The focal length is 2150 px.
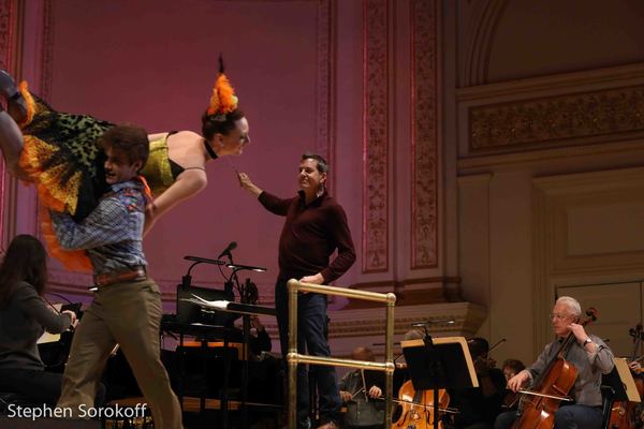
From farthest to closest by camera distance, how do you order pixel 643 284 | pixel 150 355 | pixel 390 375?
pixel 643 284 → pixel 390 375 → pixel 150 355

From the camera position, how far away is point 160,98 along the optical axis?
20.7m

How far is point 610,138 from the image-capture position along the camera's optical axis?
19.0 m

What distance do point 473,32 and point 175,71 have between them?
2918mm

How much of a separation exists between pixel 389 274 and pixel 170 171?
11.6 metres

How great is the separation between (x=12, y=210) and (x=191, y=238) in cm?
251

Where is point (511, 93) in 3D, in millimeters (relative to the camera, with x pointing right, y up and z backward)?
(1745, 1112, -19816)

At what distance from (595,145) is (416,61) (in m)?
2.25

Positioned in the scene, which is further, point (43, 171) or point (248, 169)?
point (248, 169)

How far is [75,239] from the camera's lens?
26.0ft

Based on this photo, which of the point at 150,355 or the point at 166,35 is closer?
the point at 150,355

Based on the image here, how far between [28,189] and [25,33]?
146cm

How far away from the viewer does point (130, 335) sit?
784cm

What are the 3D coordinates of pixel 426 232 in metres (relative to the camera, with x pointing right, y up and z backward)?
(0.96, -0.16, -19.83)

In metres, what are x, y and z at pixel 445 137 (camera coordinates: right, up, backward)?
(1.16, 0.72, -20.17)

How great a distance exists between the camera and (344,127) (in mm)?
20964

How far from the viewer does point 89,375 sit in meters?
7.97

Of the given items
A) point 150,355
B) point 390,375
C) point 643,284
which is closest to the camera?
point 150,355

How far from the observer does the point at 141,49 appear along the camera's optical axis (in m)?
20.6

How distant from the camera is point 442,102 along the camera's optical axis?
20227 mm

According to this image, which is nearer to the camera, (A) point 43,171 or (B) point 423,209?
(A) point 43,171

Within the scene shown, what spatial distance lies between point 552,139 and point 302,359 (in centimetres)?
1030

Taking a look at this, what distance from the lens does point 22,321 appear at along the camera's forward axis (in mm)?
10248
